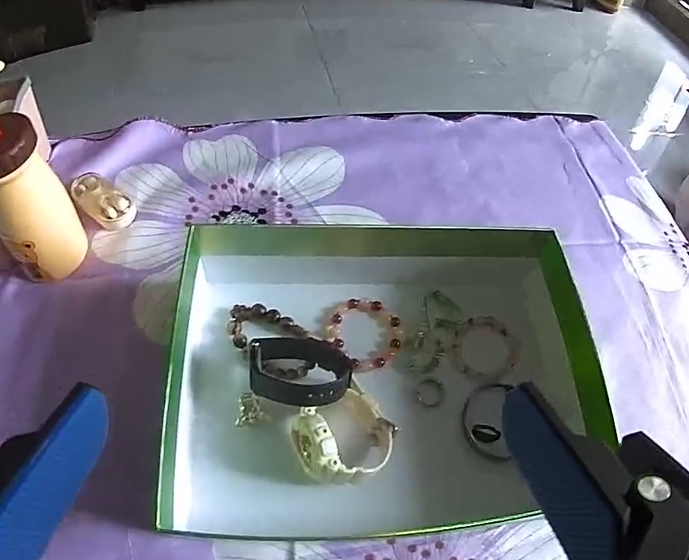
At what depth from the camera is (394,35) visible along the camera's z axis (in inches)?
59.20

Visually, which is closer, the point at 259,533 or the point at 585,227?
the point at 259,533

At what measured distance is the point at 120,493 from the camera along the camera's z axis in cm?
28.2

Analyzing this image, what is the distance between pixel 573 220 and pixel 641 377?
0.589 feet

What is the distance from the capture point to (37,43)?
1.27m

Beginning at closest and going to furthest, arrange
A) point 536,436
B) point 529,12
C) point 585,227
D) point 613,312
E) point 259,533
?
point 536,436
point 259,533
point 613,312
point 585,227
point 529,12

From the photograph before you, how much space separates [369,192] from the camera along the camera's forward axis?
1.504 feet

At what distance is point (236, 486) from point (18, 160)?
268 millimetres

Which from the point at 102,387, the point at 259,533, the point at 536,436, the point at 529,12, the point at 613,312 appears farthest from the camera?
the point at 529,12

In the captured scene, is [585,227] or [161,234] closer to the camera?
[161,234]

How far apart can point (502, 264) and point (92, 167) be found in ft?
1.30

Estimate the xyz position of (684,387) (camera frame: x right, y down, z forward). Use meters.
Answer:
(0.322, 0.106, 0.368)

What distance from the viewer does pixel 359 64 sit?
137.7 centimetres

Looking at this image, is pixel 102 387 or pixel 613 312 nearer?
pixel 102 387

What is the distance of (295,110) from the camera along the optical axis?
4.022 feet

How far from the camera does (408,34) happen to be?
1518 mm

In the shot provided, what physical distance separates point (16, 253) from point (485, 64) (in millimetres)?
1537

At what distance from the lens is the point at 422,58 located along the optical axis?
4.718ft

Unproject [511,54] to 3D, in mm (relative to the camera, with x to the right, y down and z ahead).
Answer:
(615, -791, 1536)

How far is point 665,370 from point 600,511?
0.40 m

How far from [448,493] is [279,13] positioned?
5.410 feet

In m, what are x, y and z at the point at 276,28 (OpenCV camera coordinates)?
(-0.218, -0.844, 1.463)

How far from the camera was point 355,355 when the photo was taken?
360mm
